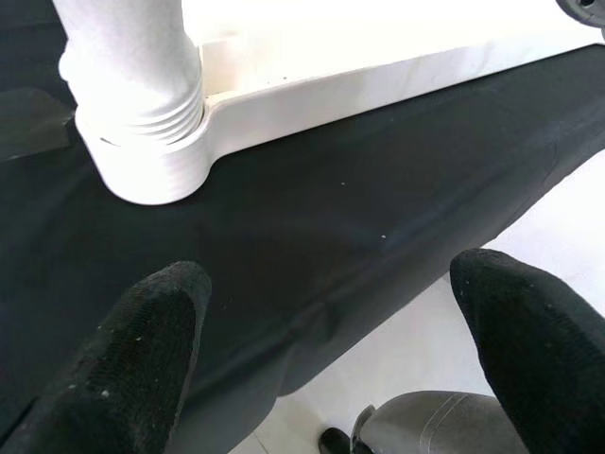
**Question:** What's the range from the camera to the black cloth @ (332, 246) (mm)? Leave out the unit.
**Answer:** 213

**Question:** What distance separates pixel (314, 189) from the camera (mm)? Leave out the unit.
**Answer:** 231

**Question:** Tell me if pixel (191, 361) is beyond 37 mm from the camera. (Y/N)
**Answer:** Y.

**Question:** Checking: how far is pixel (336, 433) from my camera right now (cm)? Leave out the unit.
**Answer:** 73.8

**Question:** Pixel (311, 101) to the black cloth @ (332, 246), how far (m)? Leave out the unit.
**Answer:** 0.095

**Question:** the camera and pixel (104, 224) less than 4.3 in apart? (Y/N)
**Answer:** N.

